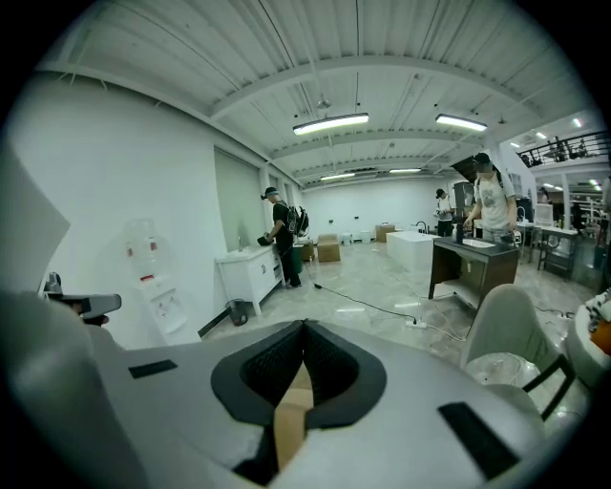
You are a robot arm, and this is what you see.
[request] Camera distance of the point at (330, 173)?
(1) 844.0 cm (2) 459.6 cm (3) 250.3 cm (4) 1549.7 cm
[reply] (2)
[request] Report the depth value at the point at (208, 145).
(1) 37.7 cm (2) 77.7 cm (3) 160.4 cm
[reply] (3)
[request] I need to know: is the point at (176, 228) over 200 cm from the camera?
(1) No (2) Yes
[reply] (1)
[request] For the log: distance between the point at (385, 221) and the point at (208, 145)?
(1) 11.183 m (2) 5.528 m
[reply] (2)
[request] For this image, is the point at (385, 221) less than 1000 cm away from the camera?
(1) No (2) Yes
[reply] (2)
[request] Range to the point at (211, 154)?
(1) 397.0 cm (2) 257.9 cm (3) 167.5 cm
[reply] (3)
